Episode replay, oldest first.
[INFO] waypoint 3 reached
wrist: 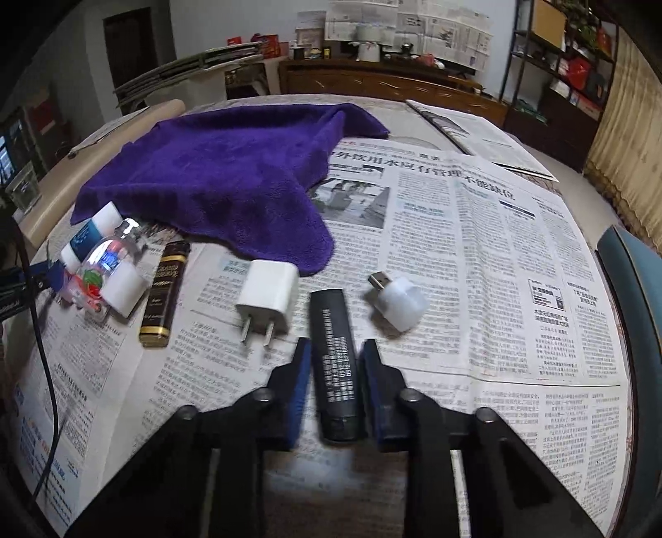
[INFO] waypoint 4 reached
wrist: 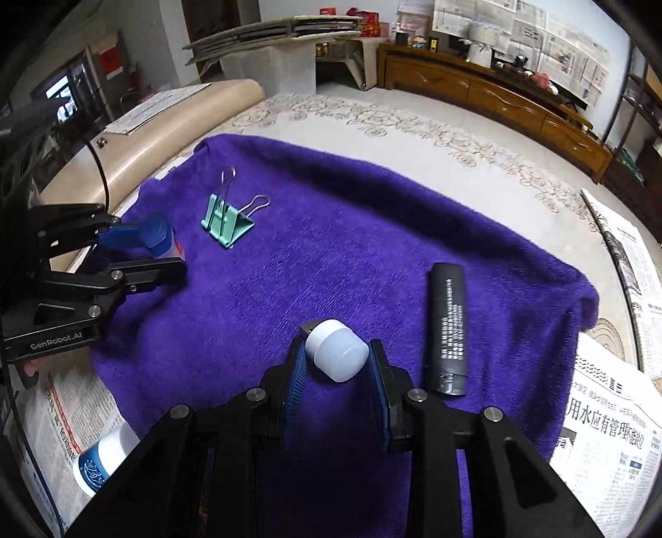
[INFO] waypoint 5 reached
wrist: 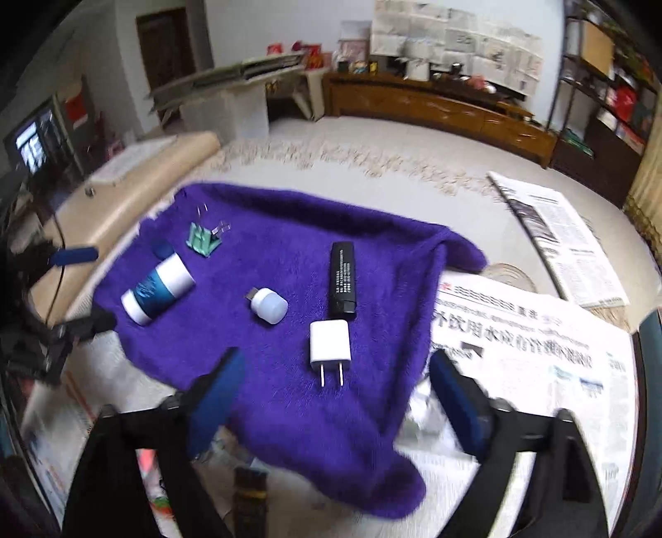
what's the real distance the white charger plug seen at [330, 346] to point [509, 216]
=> 31.0 centimeters.
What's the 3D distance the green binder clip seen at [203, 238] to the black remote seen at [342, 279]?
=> 16.3 centimeters.
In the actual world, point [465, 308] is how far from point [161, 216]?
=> 36.2 centimeters.
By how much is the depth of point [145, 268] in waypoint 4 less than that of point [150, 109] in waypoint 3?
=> 29.2 centimeters.
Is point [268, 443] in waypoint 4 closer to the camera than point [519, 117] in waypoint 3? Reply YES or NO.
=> YES.
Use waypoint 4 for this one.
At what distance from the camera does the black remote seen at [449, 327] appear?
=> 12.4 centimeters.
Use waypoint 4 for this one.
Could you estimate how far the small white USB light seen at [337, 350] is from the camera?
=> 10.6 centimeters.
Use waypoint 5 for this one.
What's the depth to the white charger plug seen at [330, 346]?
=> 16.2 centimeters.
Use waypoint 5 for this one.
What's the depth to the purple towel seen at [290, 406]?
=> 16.1 centimeters.
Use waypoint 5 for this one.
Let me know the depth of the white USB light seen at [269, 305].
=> 19.0 centimeters.
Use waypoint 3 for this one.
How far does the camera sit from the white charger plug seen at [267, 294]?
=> 12.1 centimeters.
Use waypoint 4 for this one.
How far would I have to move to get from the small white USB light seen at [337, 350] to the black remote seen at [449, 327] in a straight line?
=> 6.2 centimeters.
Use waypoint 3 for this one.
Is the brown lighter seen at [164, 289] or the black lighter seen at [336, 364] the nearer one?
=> The black lighter.
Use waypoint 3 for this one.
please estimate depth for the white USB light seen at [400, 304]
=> 12.5 centimeters.
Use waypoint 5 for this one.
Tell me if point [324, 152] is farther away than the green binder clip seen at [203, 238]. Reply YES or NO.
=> YES.
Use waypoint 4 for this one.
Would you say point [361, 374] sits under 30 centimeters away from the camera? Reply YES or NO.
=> YES.
